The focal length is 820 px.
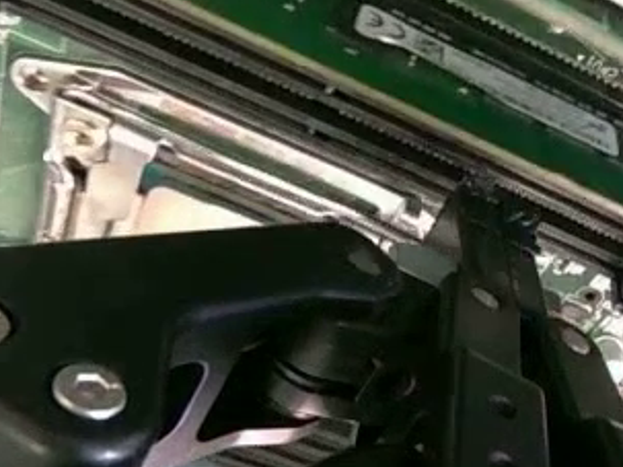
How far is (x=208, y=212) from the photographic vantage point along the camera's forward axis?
176 mm

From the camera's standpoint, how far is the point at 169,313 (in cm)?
8.9

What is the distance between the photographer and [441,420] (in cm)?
8.5

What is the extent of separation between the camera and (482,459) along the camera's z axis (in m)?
0.078

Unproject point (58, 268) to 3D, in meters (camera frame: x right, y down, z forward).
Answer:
(-0.026, 0.004, 0.089)

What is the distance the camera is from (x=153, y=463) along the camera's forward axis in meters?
0.093

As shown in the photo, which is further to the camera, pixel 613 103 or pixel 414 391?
pixel 613 103

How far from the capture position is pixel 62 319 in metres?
0.082

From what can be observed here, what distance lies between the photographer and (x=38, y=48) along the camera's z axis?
0.168m

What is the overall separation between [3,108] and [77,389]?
0.120 meters

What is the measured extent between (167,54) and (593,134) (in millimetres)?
79

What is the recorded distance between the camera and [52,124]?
17.3 cm

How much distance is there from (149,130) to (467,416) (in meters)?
0.106

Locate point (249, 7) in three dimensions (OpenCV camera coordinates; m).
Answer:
(-0.008, -0.032, 0.121)

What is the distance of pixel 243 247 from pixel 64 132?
0.264 ft

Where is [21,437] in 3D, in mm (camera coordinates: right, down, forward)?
(-24, 17, 70)

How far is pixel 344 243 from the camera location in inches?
4.52

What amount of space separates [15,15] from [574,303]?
0.425 feet

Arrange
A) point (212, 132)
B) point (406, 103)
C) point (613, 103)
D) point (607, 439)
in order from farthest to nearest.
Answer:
point (212, 132) → point (613, 103) → point (406, 103) → point (607, 439)

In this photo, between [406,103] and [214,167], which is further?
[214,167]

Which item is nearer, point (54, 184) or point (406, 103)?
point (406, 103)

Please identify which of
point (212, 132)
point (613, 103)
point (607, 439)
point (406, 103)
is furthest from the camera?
point (212, 132)

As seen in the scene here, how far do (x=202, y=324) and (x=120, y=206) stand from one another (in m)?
0.095
